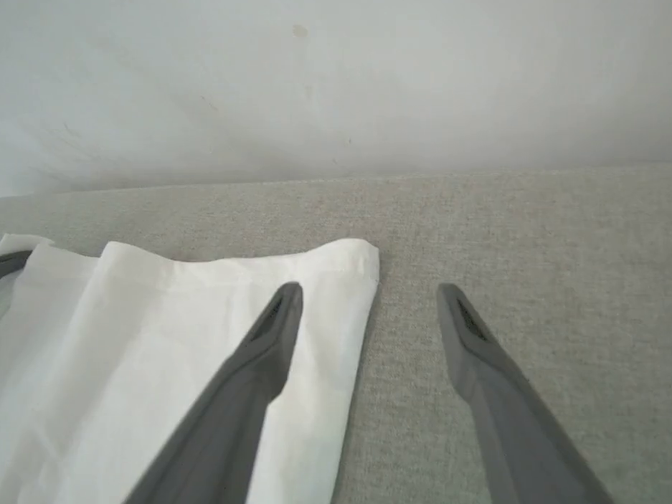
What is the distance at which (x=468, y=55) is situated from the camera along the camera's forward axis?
0.758ft

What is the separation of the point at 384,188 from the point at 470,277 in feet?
0.286

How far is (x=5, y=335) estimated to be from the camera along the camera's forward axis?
10.81 inches

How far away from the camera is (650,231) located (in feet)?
0.496

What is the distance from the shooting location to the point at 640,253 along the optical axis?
0.147 meters

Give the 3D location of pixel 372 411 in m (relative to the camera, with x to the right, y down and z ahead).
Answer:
(0.016, 0.071, 0.155)

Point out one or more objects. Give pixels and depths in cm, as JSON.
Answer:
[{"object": "white wall", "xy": [374, 84], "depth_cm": 27.2}]

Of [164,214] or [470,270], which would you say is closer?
[470,270]

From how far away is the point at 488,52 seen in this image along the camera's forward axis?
22.5 centimetres

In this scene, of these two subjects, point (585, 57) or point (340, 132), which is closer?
point (585, 57)

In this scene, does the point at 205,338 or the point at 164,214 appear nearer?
the point at 205,338

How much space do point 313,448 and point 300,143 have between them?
28.4cm

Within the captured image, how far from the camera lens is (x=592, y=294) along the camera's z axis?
0.146 metres

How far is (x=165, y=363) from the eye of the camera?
20.9 centimetres

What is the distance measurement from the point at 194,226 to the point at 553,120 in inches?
11.51

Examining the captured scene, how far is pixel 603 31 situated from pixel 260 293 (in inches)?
10.29

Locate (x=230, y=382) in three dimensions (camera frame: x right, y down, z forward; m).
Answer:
(-0.022, 0.028, 0.077)

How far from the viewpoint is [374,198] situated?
226 millimetres
